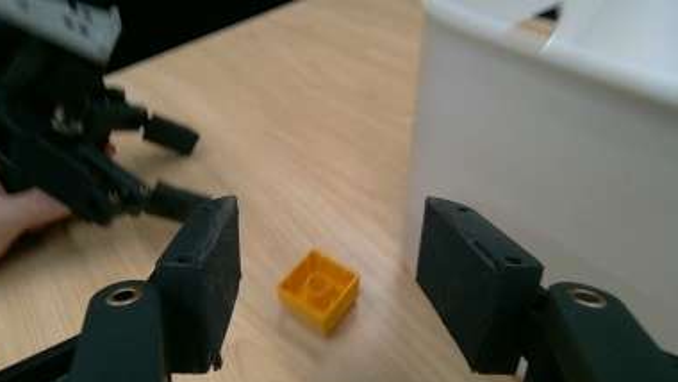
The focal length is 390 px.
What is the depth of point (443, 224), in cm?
9.1
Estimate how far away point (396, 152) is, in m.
0.299
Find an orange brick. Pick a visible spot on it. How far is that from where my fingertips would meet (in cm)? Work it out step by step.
Where the fingertips would meet: at (329, 236), depth ≈ 11.2 cm
Orange brick: at (320, 290), depth ≈ 20.7 cm
Ahead = object depth - fingertip depth = 20.7 - 11.2 = 9.5 cm
Right of the fingertips ≈ 0.3 cm
Down from the fingertips ≈ 3.4 cm
Straight-line distance = √(ahead² + right² + down²) = √(9.5² + 0.3² + 3.4²) = 10.1 cm
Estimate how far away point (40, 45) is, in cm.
19.3
